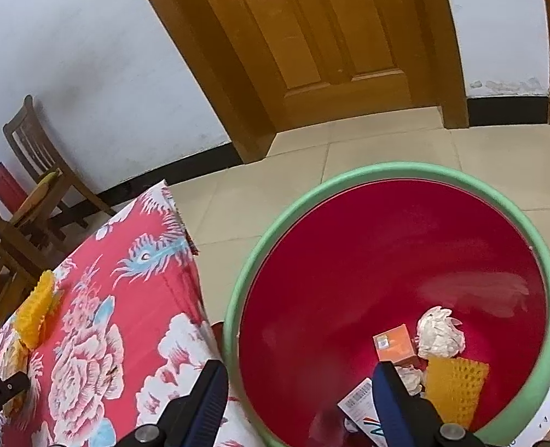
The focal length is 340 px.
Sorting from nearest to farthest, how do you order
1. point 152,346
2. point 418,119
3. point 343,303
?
point 152,346
point 343,303
point 418,119

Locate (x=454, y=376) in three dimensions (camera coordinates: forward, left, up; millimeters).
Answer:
(287, -187, -154)

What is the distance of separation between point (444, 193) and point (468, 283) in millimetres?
115

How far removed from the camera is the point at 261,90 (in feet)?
4.91

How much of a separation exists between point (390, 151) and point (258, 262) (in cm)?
105.6

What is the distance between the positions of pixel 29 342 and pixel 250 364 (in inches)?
10.62

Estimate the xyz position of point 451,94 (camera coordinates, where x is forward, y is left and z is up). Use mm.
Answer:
(1061, -627, 503)

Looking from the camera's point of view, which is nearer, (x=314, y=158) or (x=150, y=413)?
(x=150, y=413)

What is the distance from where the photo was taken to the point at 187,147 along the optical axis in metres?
1.59

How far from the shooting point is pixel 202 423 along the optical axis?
0.266 ft

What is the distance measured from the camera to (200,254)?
4.078 ft

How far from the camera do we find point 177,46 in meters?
1.18

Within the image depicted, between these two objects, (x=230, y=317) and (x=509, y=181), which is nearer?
(x=230, y=317)

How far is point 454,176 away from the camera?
238mm

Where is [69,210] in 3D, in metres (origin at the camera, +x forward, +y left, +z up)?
(1.976, 1.381, 0.145)

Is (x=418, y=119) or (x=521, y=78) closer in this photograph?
(x=521, y=78)

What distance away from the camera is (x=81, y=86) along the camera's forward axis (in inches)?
54.52

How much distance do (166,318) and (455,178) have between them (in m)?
0.25

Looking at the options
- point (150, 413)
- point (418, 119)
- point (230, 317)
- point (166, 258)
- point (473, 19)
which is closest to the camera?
point (150, 413)

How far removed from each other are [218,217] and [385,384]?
1.29 m

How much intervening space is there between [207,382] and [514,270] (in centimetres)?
23.4

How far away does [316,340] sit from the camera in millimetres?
348

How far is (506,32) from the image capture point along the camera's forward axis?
816mm
